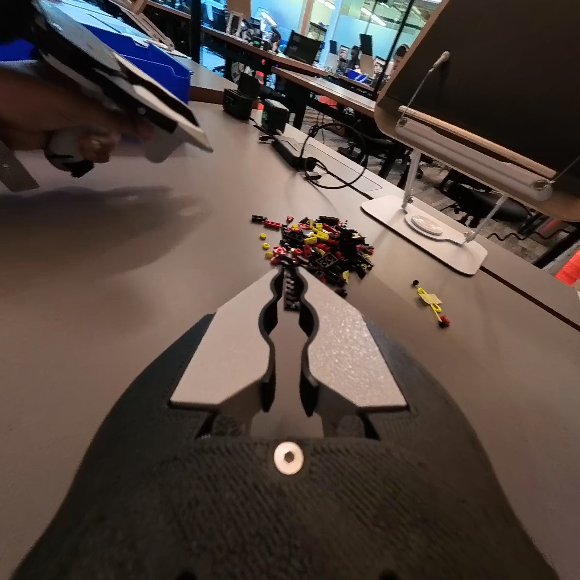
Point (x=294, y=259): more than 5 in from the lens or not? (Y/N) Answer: Y.
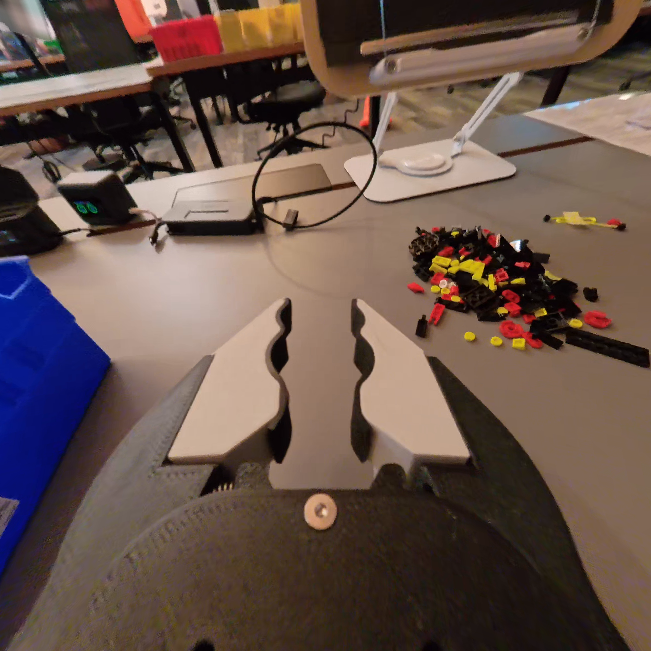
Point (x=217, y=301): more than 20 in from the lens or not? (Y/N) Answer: N.
